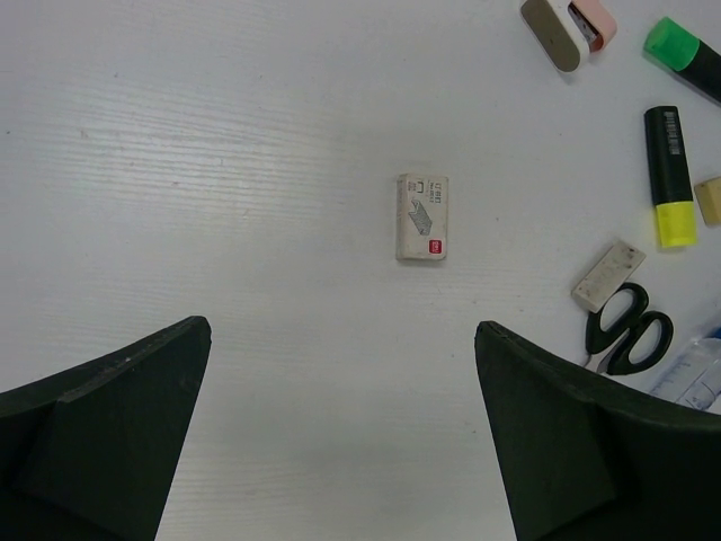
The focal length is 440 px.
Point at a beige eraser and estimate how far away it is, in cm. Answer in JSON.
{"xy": [610, 275], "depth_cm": 30.3}
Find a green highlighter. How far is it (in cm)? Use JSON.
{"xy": [684, 53], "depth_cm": 31.9}
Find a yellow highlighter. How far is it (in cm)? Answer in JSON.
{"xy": [667, 174], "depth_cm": 31.7}
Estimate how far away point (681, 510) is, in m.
0.058
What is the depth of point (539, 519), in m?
0.098
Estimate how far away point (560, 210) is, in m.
0.313
